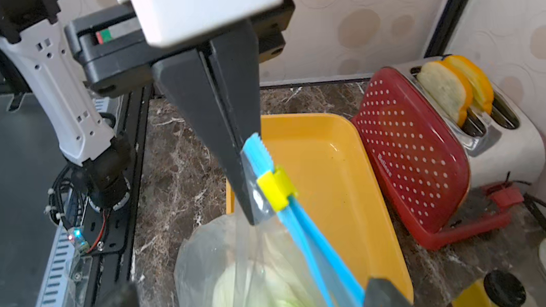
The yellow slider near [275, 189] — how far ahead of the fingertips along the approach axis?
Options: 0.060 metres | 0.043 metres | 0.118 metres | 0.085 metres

0.043 metres

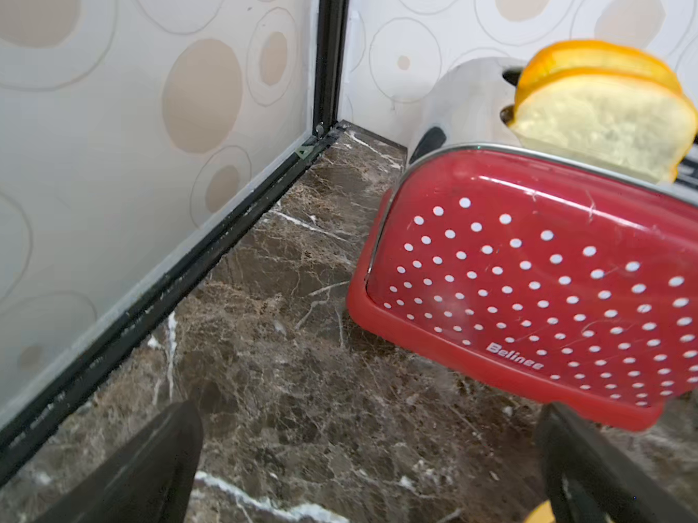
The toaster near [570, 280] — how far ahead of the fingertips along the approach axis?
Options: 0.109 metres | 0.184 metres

0.109 metres

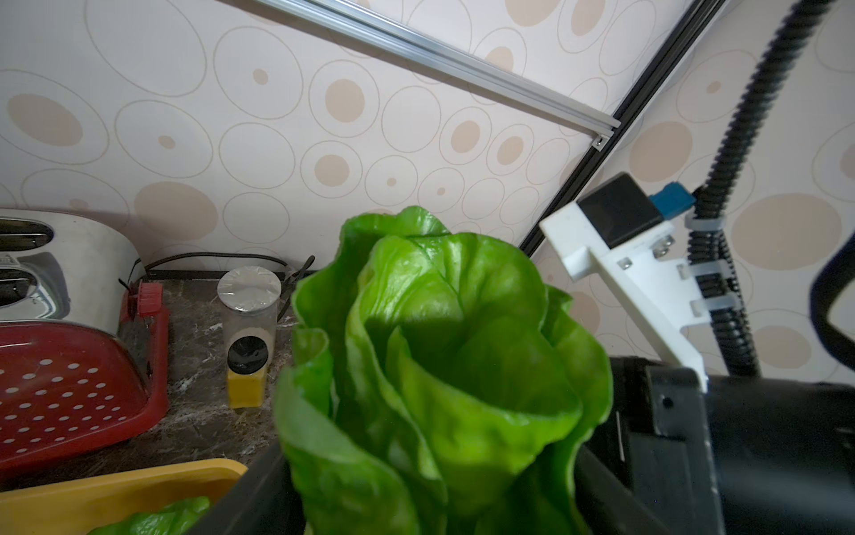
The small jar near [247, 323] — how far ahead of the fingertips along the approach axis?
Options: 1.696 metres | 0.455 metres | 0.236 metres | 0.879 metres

0.236 metres

